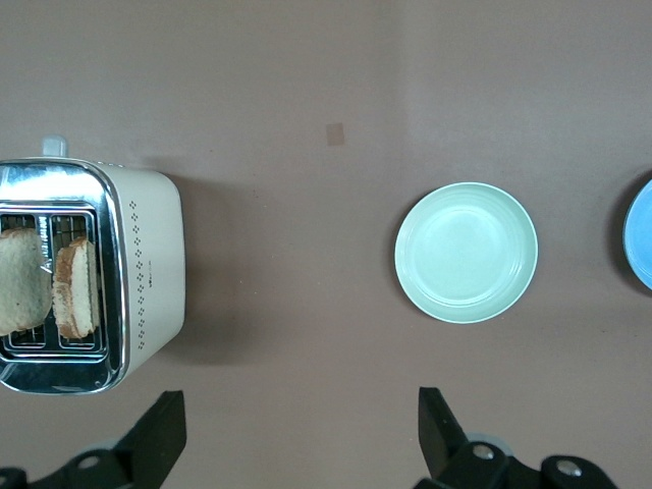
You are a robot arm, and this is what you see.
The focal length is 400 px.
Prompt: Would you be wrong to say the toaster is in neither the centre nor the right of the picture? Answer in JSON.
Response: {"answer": "no"}

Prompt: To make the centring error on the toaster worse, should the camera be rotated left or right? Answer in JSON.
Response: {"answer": "right"}

